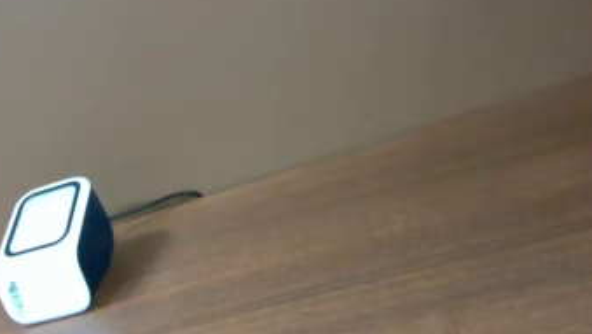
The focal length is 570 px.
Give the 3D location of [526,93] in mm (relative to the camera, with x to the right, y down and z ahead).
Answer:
(236, -75, 608)

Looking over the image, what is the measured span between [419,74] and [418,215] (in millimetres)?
188

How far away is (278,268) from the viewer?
461 mm

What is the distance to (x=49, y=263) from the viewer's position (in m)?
0.471

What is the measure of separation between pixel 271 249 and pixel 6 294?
24.0 cm

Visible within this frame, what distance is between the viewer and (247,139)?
2.017 ft

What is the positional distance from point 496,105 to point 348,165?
0.164m

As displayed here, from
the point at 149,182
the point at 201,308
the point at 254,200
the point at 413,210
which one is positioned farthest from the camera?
the point at 149,182

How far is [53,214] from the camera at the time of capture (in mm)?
516

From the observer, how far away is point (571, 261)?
0.368 meters

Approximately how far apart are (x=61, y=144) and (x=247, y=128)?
0.670ft

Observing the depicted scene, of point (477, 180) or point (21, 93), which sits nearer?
point (477, 180)

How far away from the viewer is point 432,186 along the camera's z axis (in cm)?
50.4

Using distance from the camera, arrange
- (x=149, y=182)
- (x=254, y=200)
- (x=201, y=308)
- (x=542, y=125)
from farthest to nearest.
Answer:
(x=149, y=182) → (x=254, y=200) → (x=542, y=125) → (x=201, y=308)

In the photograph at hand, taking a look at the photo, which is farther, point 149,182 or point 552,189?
point 149,182

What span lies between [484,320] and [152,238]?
1.156 ft

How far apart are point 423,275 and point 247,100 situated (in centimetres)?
28.2

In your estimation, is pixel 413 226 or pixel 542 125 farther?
pixel 542 125

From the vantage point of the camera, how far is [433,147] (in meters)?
0.567

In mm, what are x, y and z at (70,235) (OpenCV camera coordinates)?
(-198, 60, 482)

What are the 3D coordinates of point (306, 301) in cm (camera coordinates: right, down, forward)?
(0.7, 9.8, 41.2)

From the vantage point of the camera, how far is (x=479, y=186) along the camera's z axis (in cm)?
48.0

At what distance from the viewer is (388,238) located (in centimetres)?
45.2
